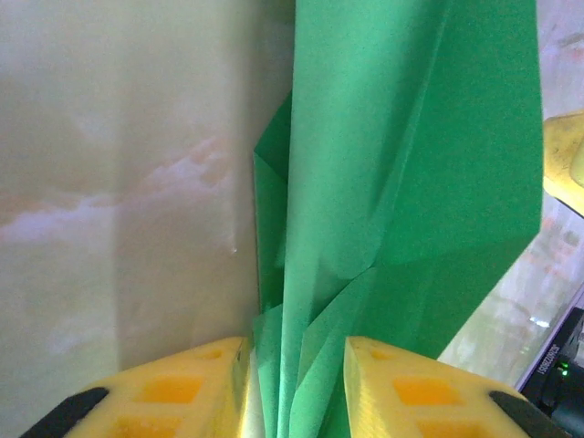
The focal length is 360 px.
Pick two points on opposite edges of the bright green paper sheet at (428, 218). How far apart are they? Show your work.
Real size: about 6.9 cm
Edge pixels: (257, 218), (538, 218)
Size in pixels = 538 - 257 = 281 px
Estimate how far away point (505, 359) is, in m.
0.264
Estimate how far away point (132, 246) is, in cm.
7.0
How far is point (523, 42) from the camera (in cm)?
8.7
